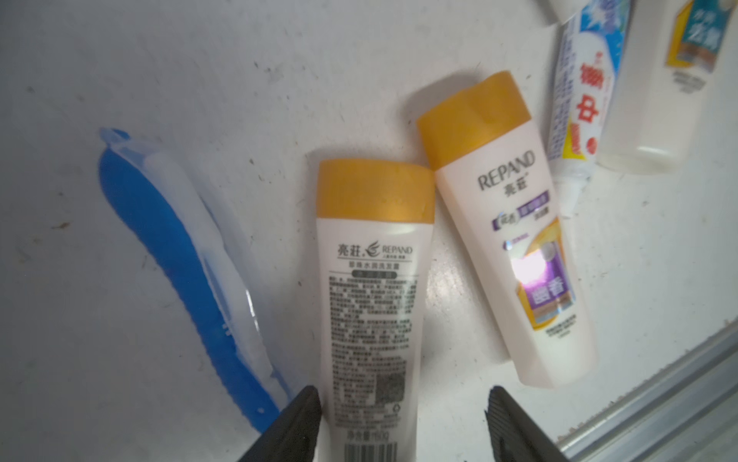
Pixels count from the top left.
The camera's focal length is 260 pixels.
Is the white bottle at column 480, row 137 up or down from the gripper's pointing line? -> The gripper should go up.
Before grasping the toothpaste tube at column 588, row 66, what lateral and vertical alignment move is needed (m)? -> Shift it 0.083 meters right and 0.103 meters up.
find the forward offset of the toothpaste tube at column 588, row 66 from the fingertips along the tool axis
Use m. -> 0.069 meters forward.
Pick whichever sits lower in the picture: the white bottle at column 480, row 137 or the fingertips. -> The fingertips are lower in the picture.
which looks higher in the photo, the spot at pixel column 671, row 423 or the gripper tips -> In the photo, the gripper tips appear higher than the spot at pixel column 671, row 423.
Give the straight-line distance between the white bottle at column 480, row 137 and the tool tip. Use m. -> I estimate 0.092 meters.
